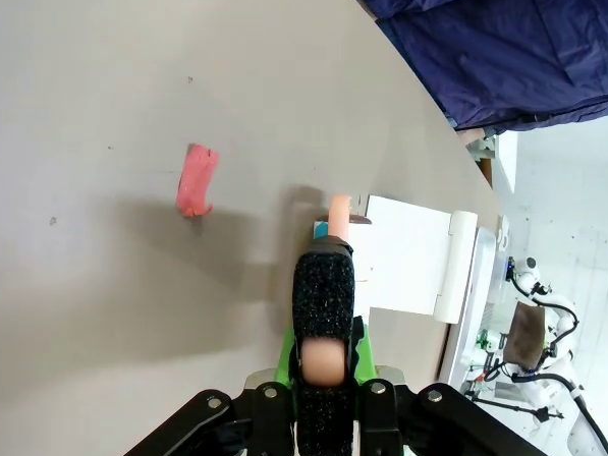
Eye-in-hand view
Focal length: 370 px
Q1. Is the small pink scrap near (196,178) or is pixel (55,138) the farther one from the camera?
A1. the small pink scrap near (196,178)

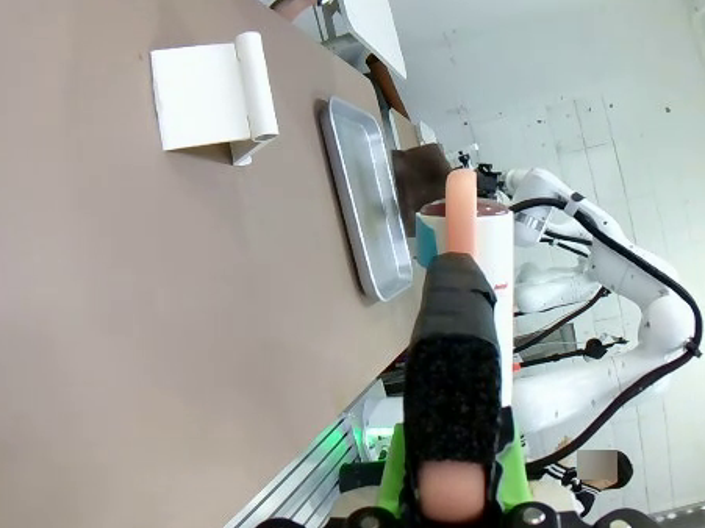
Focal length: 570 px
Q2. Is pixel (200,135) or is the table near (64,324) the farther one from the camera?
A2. pixel (200,135)

